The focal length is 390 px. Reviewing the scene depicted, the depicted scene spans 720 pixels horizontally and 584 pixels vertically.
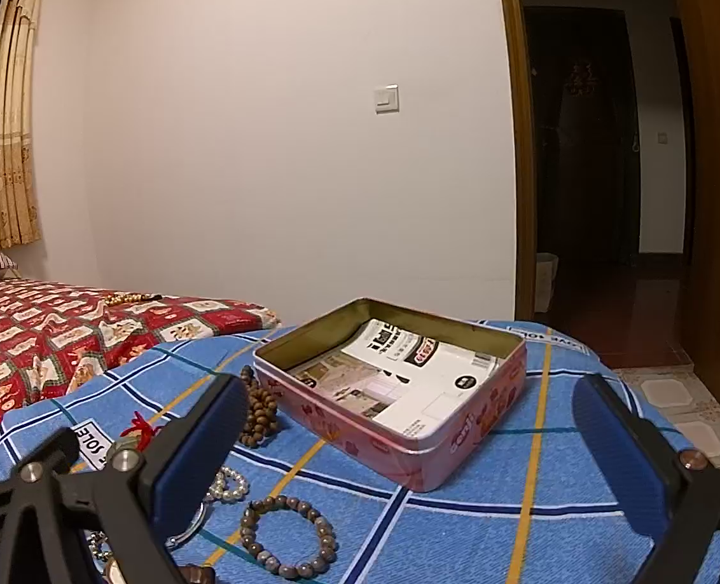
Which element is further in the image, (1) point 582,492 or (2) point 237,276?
(2) point 237,276

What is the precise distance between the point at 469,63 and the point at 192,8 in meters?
1.31

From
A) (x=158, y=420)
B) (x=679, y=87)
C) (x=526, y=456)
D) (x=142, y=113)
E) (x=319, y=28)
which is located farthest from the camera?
(x=679, y=87)

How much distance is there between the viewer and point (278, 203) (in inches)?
58.44

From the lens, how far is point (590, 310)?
6.200 ft

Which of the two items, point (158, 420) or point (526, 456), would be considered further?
point (158, 420)

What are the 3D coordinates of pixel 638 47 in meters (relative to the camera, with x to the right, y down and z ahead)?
(1.989, -1.782, 1.869)

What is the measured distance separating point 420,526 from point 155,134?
1.94 m

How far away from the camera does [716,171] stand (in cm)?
88.7

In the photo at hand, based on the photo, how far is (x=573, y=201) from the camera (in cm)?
243.0

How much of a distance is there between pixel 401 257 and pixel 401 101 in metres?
0.56

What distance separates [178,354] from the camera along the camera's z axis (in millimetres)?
411

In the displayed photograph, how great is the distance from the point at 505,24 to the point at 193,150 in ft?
4.46

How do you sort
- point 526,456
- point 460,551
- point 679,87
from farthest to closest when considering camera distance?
point 679,87, point 526,456, point 460,551

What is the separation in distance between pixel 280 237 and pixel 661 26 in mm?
3068

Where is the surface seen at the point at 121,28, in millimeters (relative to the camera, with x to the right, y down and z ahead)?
(-1391, -1395, 1485)

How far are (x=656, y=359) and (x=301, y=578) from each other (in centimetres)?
168.8

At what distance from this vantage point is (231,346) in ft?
1.41

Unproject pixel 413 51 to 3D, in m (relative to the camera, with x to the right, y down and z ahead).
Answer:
(0.164, -0.822, 1.141)

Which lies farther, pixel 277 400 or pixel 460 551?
pixel 277 400

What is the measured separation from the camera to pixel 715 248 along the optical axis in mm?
956

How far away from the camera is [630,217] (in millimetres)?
2332

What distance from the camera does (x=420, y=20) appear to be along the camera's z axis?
1093mm
